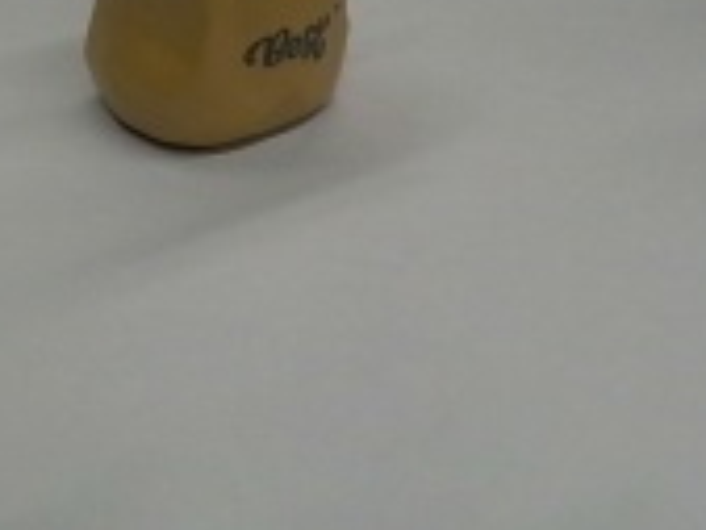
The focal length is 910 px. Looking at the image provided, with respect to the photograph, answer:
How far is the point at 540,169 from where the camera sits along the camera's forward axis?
0.293 m

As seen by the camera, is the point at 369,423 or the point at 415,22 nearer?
the point at 369,423

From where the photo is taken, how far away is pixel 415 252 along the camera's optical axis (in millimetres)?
249

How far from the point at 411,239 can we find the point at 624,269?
0.057m

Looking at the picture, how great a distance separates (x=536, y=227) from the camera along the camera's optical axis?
10.44 inches

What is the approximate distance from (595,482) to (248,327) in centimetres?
8.3

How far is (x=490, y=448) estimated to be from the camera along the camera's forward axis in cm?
19.7

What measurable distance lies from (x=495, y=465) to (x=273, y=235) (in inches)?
3.50

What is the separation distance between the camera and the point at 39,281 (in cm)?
21.9

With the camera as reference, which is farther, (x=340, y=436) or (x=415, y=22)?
(x=415, y=22)

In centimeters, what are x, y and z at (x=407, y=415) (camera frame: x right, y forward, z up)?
(1.1, 20.0, -3.2)

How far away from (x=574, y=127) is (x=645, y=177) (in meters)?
0.034

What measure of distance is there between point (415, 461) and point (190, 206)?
0.102m

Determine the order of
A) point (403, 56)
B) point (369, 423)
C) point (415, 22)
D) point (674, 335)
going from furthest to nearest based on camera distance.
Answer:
point (415, 22) → point (403, 56) → point (674, 335) → point (369, 423)

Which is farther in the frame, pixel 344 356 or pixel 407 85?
pixel 407 85

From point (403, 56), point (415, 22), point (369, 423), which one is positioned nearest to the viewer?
point (369, 423)

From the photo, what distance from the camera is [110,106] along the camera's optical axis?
28.0cm

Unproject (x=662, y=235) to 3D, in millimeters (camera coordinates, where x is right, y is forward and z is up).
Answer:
(87, 270, 9)

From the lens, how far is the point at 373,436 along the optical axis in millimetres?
195

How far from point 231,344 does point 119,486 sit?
0.047 metres

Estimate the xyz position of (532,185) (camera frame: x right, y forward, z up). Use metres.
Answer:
(0.054, 0.284, 0.024)

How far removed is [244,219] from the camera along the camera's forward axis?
0.251 meters

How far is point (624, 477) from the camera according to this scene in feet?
0.641
